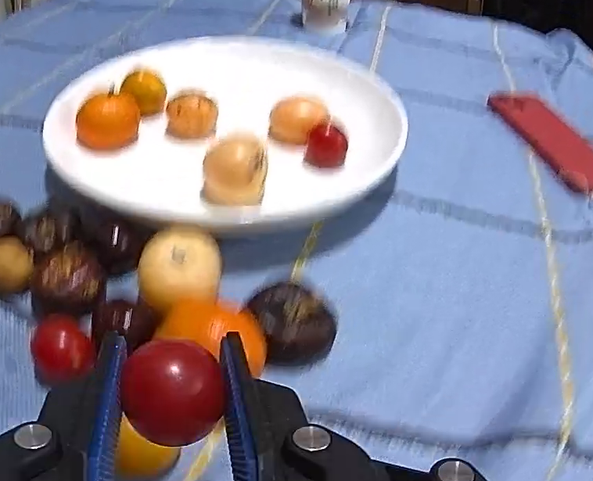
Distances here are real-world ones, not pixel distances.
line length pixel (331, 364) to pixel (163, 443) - 13.0 centimetres
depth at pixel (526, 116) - 40.8 centimetres
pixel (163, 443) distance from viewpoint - 10.3 centimetres
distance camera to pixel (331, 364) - 22.3 centimetres
